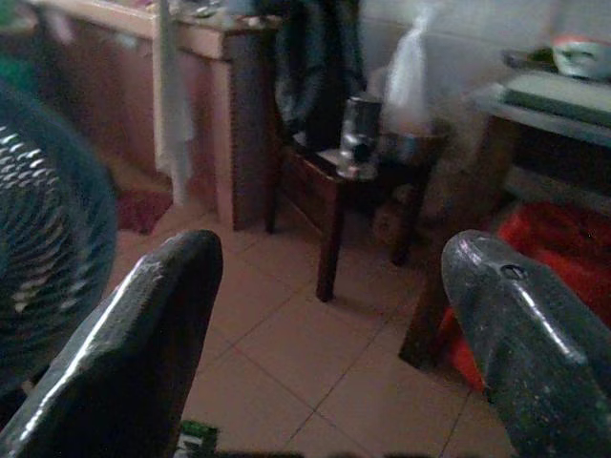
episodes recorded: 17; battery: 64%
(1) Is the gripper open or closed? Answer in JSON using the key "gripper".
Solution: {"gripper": "open"}
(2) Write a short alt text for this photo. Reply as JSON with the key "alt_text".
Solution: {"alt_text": "A dim, blurry view between two dark gripper fingers of a tiled room with a wooden chair, a counter, a table and a red bag-like item."}
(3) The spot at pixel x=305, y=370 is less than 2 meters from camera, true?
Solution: Yep.
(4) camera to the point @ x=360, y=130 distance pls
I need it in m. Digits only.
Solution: 0.906
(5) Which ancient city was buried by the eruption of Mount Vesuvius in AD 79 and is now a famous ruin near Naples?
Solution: Pompeii
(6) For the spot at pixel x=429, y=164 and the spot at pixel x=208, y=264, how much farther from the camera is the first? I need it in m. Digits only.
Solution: 1.000
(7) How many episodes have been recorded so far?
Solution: 17 episodes have been recorded so far.
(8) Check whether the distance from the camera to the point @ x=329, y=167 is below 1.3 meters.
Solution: Yep.
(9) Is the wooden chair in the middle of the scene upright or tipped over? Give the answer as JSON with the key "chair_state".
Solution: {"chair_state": "upright"}
